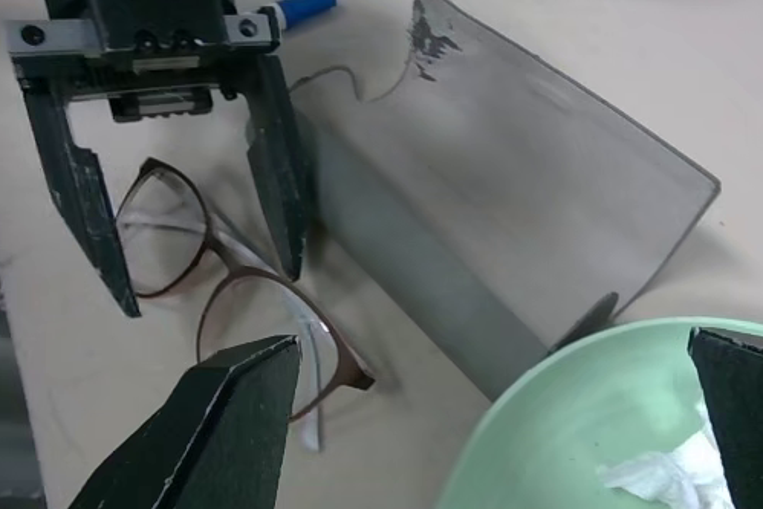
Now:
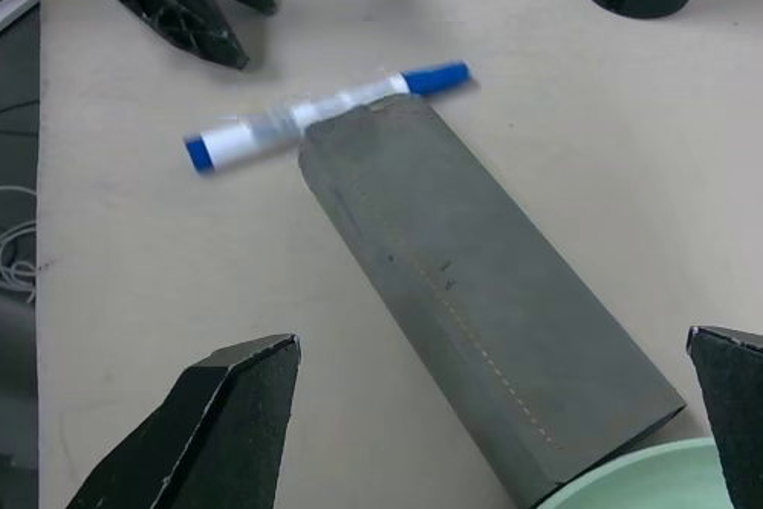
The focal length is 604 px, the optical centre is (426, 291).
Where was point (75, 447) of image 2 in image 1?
[69, 420]
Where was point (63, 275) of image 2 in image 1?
[26, 269]
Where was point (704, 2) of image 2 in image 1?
out of view
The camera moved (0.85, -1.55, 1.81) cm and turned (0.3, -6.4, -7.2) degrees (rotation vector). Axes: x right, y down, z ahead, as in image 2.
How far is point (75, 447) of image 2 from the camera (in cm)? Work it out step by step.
Match in image 1: (69, 420)
Lens distortion: small
Without the rotation = (69, 420) rotated by (-0.3, 6.4, 7.2) degrees = (142, 377)
Parallax in y = 377 - 447 = -70 px
Pixels from centre = 377 - 291 = 86 px
Depth = (focal length × move down - pixels from centre × move ahead) / parallax = (604 × (-1.55) - 86 × 1.81) / (-70) = (-936.2 - 155.66) / (-70) = -1091.86 / (-70) = 15.6 cm
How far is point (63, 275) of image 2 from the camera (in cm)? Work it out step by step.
Match in image 1: (26, 269)
Lens distortion: small
Without the rotation = (26, 269) rotated by (-0.3, 6.4, 7.2) degrees = (122, 231)
Parallax in x = 122 - 63 = 59 px
Pixels from centre = 122 - 426 = -304 px
Depth = (focal length × move right - pixels from centre × move ahead) / parallax = (604 × 0.85 - (-304) × 1.81) / 59 = (513.4 - (-550.24)) / 59 = 1063.64 / 59 = 18.0 cm
